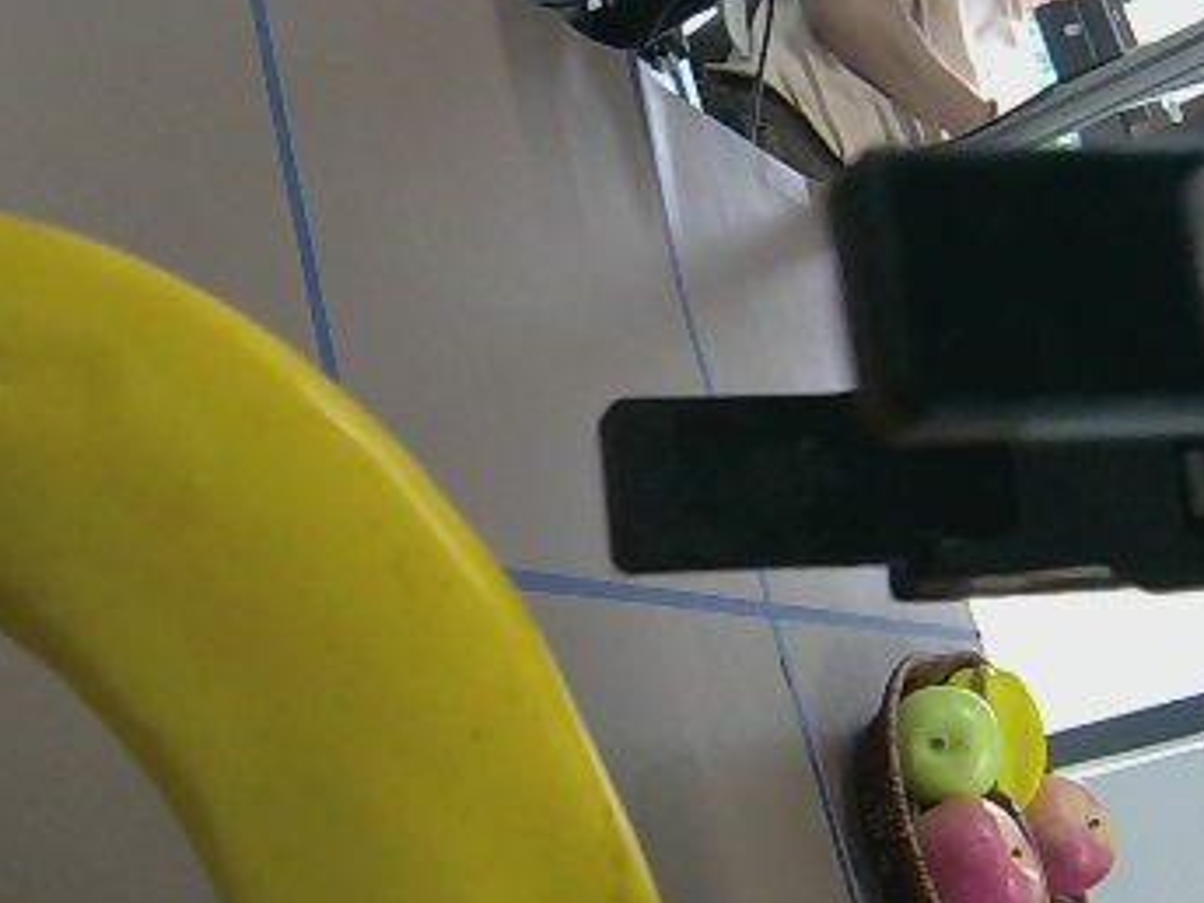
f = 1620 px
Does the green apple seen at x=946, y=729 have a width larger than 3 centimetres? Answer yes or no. Yes
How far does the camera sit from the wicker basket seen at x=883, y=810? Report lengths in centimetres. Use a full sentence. The wicker basket seen at x=883, y=810 sits 98 centimetres from the camera.
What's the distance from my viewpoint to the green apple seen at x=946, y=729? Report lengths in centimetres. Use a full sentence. The depth of the green apple seen at x=946, y=729 is 102 centimetres.
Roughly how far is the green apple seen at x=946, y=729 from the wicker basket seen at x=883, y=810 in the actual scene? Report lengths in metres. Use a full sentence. The vector from the green apple seen at x=946, y=729 to the wicker basket seen at x=883, y=810 has a length of 0.08 metres.
